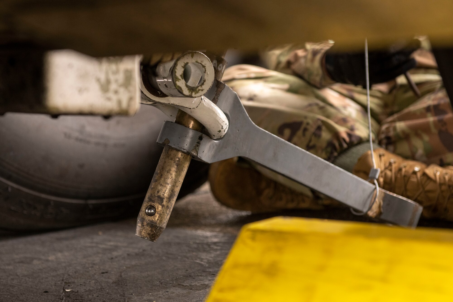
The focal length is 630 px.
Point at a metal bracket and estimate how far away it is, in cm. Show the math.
Location: (285, 161)
Opposite edges: (166, 121), (418, 216)
Size in pixels = sqrt((418 - 166)^2 + (216 - 121)^2) = 269 px
True size ≈ 29.8 cm
Depth = focal length * true size / size in pixels = 630 * 29.8 / 269 = 69.8 cm
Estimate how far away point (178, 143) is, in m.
0.636
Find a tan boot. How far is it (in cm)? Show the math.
Location: (255, 190)
Opposite edges: (208, 176), (336, 201)
Size in pixels = sqrt((336 - 208)^2 + (201 - 176)^2) = 130 px
True size ≈ 23.3 cm
Depth = focal length * true size / size in pixels = 630 * 23.3 / 130 = 112.9 cm
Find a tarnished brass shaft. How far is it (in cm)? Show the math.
Location: (172, 171)
Opposite edges: (143, 236), (223, 51)
Size in pixels = sqrt((223 - 143)^2 + (236 - 51)^2) = 202 px
True size ≈ 20.5 cm
Depth = focal length * true size / size in pixels = 630 * 20.5 / 202 = 63.9 cm
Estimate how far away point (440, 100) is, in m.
1.074
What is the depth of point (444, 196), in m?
0.931
